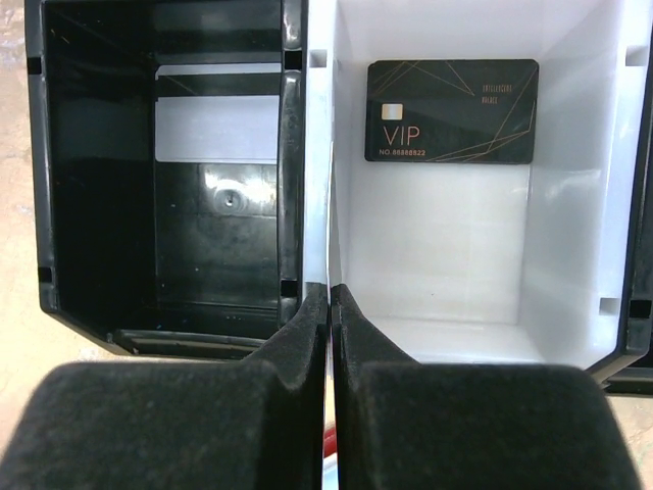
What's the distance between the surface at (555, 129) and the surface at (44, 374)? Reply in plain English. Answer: Roughly 35.0 cm.
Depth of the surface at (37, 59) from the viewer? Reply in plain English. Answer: About 16.6 cm from the camera.
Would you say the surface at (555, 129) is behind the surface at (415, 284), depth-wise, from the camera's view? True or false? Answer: false
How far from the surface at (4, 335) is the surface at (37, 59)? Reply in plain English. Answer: They're about 20.6 cm apart.
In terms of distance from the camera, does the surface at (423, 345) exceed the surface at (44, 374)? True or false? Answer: false
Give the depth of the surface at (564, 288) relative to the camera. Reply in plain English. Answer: It's about 17.8 cm away.
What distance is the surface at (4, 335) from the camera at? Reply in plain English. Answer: Roughly 27.6 cm.
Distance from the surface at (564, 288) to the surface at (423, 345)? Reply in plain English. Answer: Estimated: 7.3 cm.
